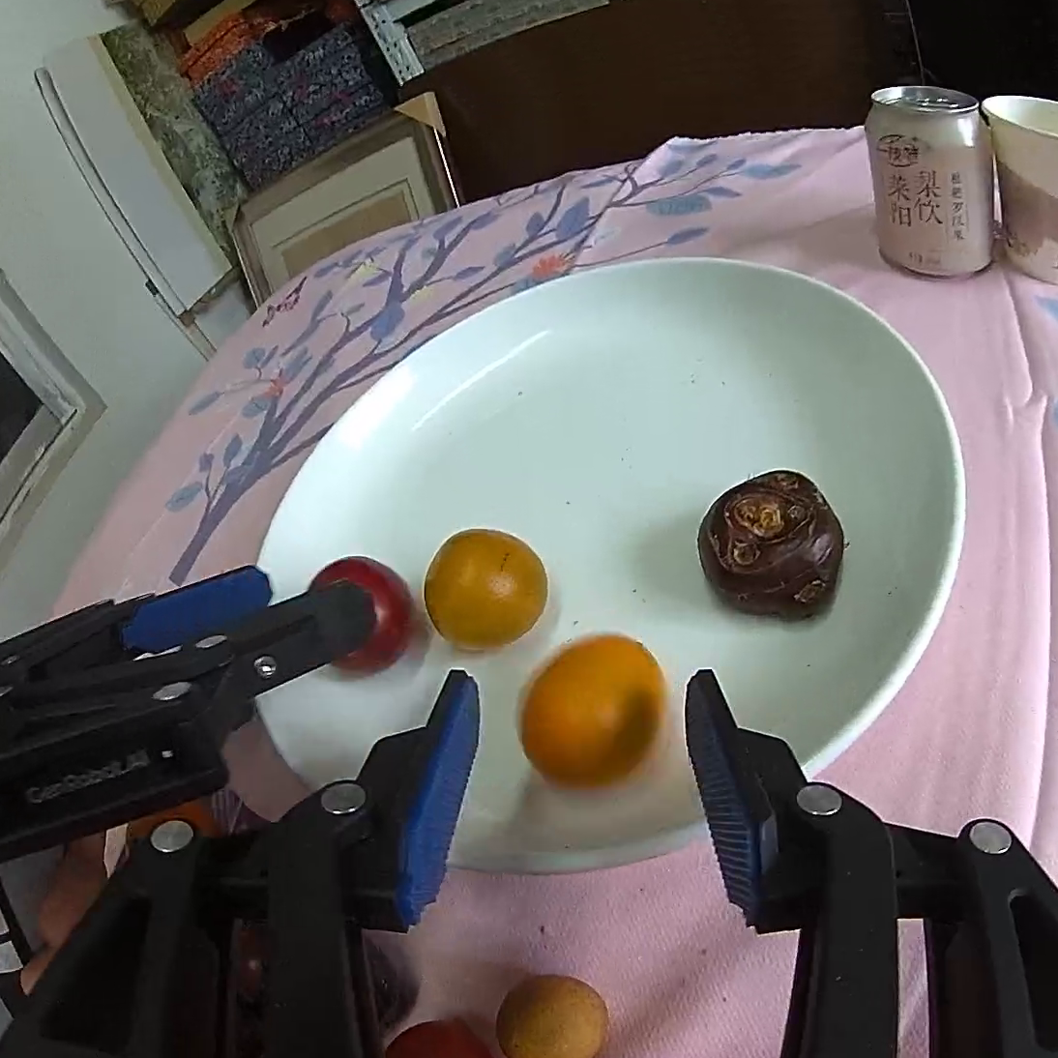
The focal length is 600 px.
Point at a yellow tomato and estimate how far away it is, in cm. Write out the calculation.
Pixel: (486, 589)
Endpoints: (423, 590), (547, 590)
Apparent size = 547 - 423 = 124 px
Real size ≈ 3.8 cm
Depth = focal length · real size / apparent size = 600 · 3.8 / 124 = 18.4 cm
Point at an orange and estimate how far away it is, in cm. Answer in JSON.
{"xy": [593, 724], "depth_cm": 13.4}
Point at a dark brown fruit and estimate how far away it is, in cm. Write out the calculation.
Pixel: (772, 545)
Endpoints: (698, 532), (843, 554)
Apparent size = √((843 - 698)² + (554 - 532)²) = 147 px
Real size ≈ 4.1 cm
Depth = focal length · real size / apparent size = 600 · 4.1 / 147 = 16.7 cm
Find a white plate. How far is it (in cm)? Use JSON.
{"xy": [678, 342], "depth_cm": 25.0}
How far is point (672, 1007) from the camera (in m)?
0.114
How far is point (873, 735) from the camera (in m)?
0.140
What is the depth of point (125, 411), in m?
1.037
